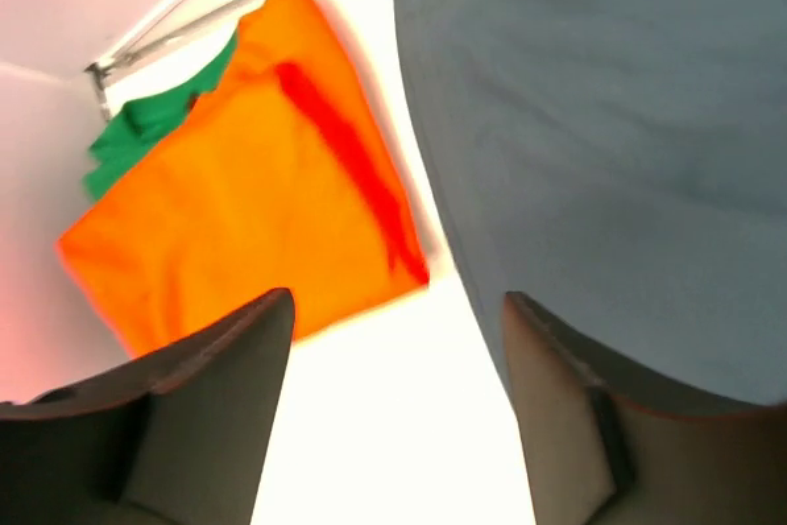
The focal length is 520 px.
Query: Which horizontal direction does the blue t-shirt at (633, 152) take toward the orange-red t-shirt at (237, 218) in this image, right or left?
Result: left
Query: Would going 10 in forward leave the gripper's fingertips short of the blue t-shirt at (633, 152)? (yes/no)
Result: no
